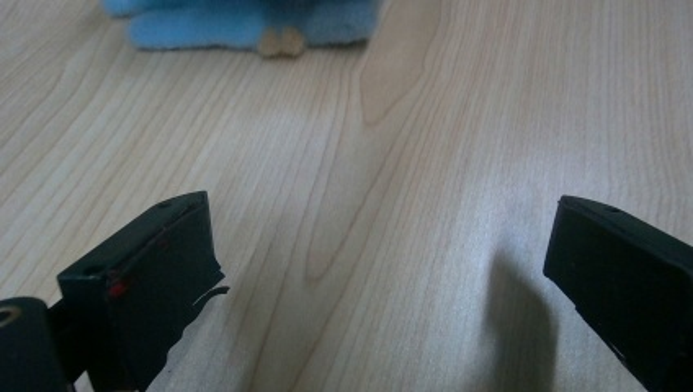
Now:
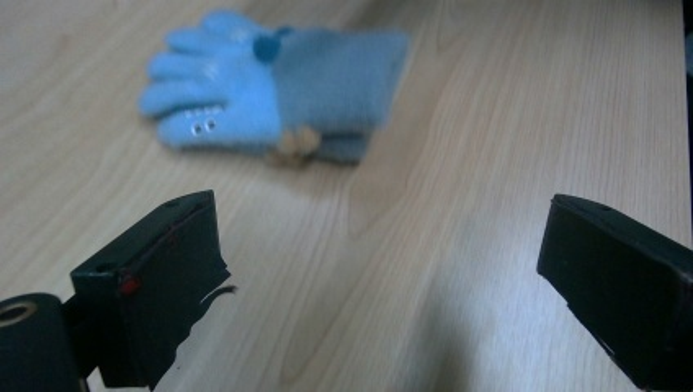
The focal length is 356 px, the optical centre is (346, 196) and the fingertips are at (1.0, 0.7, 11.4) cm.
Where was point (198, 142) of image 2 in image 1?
[174, 46]
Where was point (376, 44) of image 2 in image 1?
out of view
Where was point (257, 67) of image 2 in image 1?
out of view
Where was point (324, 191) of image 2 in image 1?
[329, 84]
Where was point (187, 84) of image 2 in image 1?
out of view
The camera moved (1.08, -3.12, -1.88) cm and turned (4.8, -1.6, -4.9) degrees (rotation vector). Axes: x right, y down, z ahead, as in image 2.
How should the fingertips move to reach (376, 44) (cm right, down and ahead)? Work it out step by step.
Same point in image 1: out of view, so can't triangulate
Estimated depth ≈ 15.4 cm
Right of the camera = (x − centre x) × depth ÷ focal length = (376 − 346) × 15.4 ÷ 356 = 1.3 cm
Down from the camera = (y − centre y) × depth ÷ focal length = (44 − 196) × 15.4 ÷ 356 = -6.6 cm
Offset = (right, down, depth) − fingertips = (1.3, -6.6, 15.4) − (1.0, 0.7, 11.4) = (0.3, -7.3, 4.0) cm
Between the fingers? no
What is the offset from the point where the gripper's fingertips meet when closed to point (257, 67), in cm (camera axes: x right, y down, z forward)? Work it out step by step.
Same point in image 1: out of view, so can't triangulate
Estimated depth ≈ 16.7 cm
Right of the camera = (x − centre x) × depth ÷ focal length = (257 − 346) × 16.7 ÷ 356 = -4.2 cm
Down from the camera = (y − centre y) × depth ÷ focal length = (67 − 196) × 16.7 ÷ 356 = -6.1 cm
Offset = (right, down, depth) − fingertips = (-4.2, -6.1, 16.7) − (1.0, 0.7, 11.4) = (-5.2, -6.8, 5.3) cm
Between the fingers? no
